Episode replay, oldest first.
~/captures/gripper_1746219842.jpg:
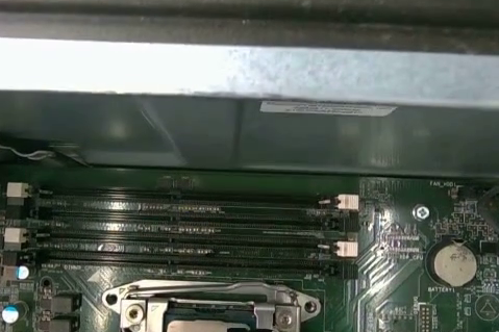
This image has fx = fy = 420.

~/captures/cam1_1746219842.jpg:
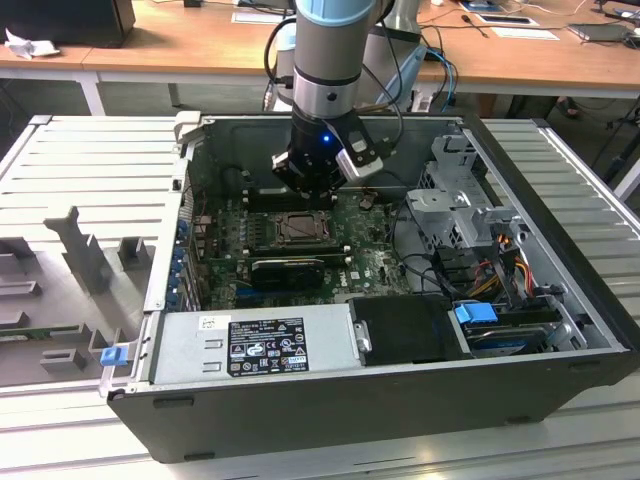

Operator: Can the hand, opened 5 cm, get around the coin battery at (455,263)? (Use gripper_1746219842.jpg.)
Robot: yep
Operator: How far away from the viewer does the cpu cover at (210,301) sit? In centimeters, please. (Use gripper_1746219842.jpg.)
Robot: The camera is separated from the cpu cover at (210,301) by 19.0 cm.
